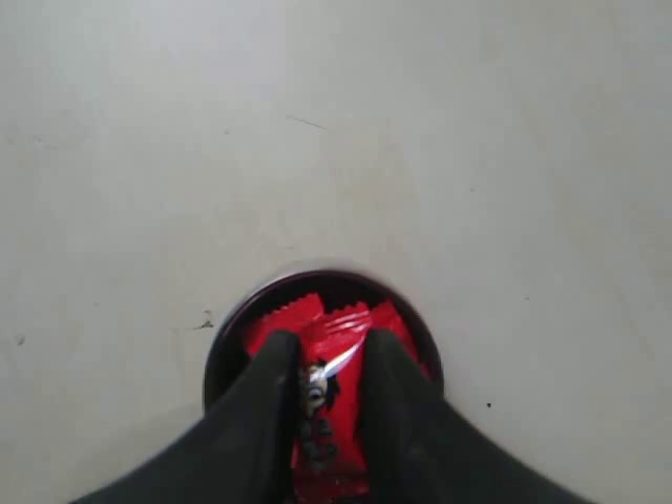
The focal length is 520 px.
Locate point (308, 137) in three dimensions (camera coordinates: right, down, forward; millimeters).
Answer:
(-12, -42, 232)

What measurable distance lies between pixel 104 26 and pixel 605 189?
23.5 cm

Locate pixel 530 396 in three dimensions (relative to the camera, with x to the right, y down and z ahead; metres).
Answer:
(0.083, 0.070, 0.221)

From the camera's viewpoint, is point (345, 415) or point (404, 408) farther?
point (345, 415)

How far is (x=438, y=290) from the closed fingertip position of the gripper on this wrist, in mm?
115

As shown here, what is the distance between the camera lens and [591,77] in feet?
0.774

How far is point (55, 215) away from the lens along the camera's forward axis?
0.227 metres

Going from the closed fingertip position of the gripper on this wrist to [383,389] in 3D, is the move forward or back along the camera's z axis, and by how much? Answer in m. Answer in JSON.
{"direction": "back", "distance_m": 0.029}

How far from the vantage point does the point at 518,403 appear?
221 millimetres

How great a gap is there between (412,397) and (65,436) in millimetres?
189

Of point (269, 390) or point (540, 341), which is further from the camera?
point (540, 341)

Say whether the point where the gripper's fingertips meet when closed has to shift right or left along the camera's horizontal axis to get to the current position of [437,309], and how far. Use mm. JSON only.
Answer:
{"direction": "right", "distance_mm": 45}

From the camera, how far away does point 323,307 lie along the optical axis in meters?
0.150

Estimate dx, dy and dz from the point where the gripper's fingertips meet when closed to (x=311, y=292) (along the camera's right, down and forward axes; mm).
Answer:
(-6, -14, 31)

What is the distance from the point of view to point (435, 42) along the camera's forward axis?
23.7cm

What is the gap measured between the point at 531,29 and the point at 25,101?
0.230 m

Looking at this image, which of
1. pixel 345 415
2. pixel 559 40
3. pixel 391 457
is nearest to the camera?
pixel 391 457

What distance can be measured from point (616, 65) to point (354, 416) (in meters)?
0.212

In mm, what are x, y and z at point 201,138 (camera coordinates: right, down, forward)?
(-59, -41, 231)

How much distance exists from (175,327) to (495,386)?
0.138m

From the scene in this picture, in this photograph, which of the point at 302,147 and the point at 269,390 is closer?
the point at 269,390

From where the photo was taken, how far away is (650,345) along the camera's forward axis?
0.224 meters

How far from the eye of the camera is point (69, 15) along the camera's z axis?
236 millimetres

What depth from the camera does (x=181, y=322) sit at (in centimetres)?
22.2

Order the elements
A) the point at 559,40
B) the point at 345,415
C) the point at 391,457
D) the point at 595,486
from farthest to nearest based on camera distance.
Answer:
the point at 559,40, the point at 595,486, the point at 345,415, the point at 391,457

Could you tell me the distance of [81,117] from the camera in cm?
23.1

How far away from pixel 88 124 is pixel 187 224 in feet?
0.206
